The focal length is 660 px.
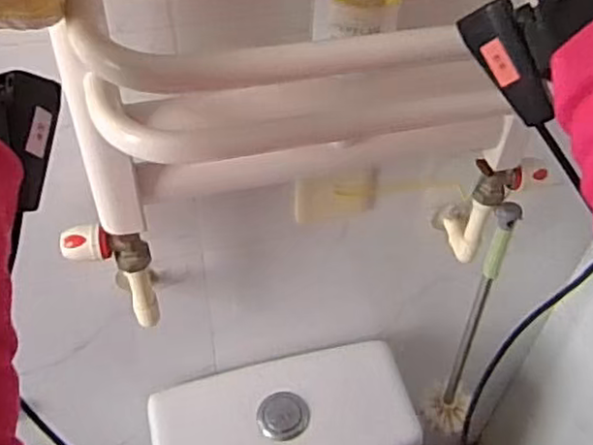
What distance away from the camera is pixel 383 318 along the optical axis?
3.487ft

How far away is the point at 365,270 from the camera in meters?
1.04

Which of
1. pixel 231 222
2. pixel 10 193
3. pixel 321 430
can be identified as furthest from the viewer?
pixel 321 430

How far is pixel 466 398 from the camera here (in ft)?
3.44

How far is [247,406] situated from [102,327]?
0.25 metres

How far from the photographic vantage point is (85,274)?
971mm

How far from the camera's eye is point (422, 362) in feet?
3.48

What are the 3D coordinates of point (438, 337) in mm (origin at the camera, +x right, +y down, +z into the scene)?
(223, 181, 1037)

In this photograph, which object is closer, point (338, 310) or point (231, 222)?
point (231, 222)

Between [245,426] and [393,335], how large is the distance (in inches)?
11.17

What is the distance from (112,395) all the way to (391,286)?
46.1 cm

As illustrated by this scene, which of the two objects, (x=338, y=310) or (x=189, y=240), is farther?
(x=338, y=310)

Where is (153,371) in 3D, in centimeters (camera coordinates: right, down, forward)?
(-22.4, 23.4, 104.9)

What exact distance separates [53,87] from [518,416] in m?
1.28

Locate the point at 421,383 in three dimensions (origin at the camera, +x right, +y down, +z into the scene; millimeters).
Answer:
(202, 259, 1063)

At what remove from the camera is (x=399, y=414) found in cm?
93.7

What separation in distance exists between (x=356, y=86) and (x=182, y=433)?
1.934 ft

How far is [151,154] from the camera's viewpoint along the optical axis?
1.589 ft

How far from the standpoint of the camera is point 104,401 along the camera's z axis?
102.0 centimetres

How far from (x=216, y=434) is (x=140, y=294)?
12.14 inches

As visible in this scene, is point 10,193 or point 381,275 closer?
point 10,193

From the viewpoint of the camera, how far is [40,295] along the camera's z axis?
0.93m

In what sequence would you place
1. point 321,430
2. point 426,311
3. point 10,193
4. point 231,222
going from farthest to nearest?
1. point 426,311
2. point 321,430
3. point 231,222
4. point 10,193
